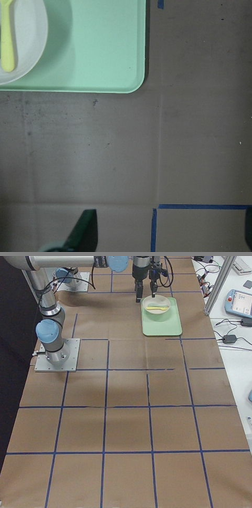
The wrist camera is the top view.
Looking at this frame, how far are the fingertips from the fork @ (5, 37)? (in cm)
=> 42.1 cm.
